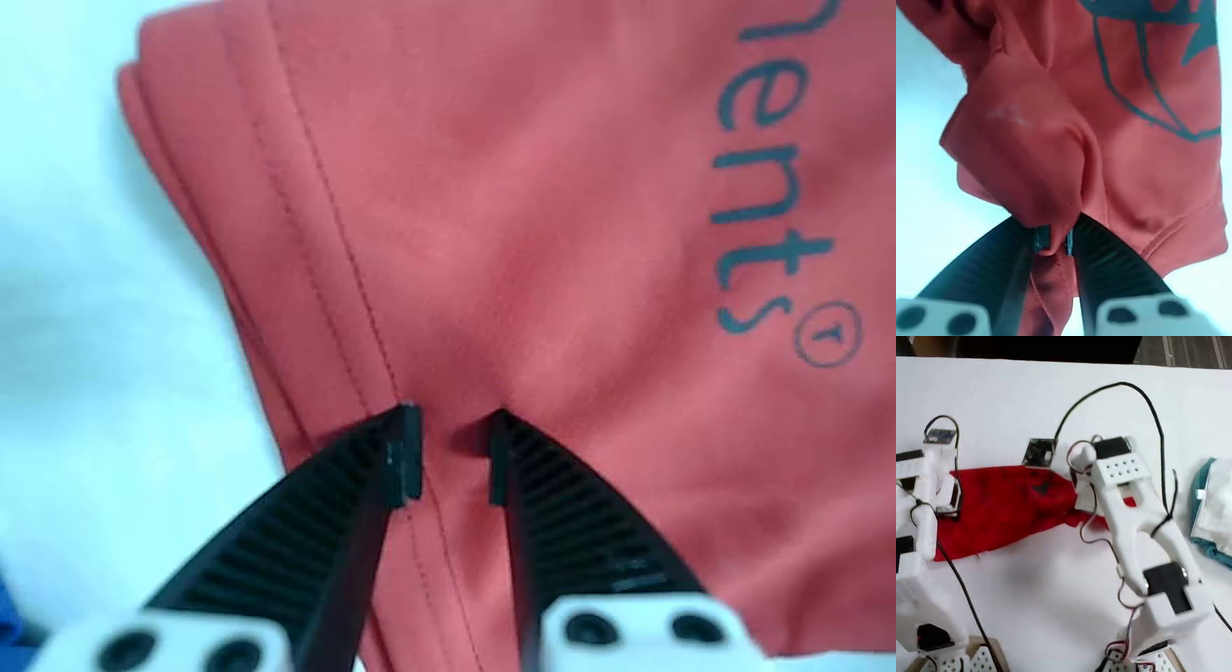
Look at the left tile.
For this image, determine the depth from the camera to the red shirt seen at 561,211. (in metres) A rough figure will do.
Roughly 0.12 metres from the viewpoint.
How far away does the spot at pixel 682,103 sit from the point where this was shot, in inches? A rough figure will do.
About 4 inches from the camera.
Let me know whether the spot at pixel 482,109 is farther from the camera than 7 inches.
No.
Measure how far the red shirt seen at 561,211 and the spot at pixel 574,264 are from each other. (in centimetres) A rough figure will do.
~1 centimetre
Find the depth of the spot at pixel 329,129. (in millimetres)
It's about 108 millimetres away.
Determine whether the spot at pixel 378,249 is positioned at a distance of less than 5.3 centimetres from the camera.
No.
